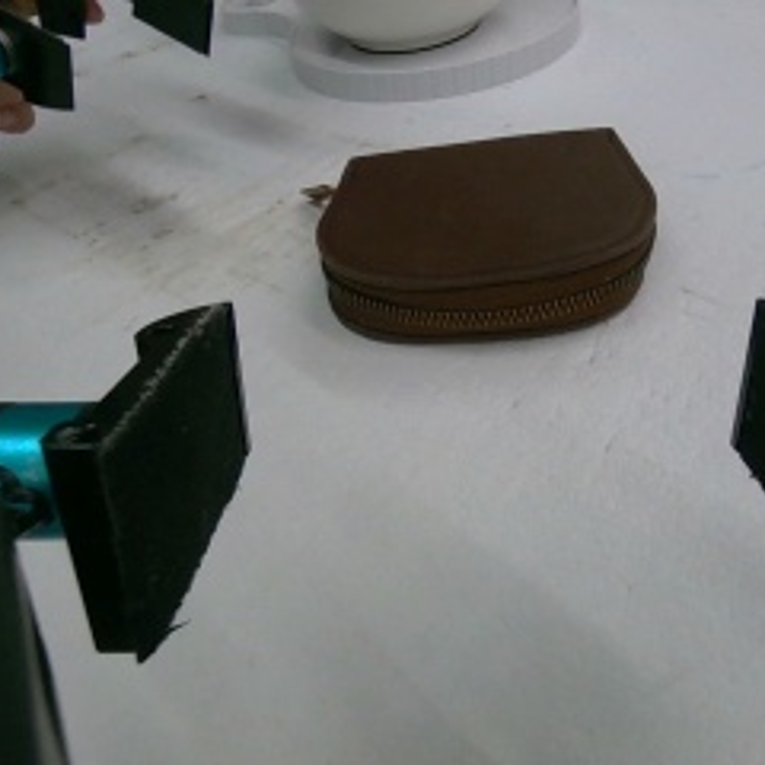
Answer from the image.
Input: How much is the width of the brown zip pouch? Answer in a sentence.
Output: I'd estimate 10 cm.
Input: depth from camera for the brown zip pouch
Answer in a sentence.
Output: It's roughly 20 cm from the lens.
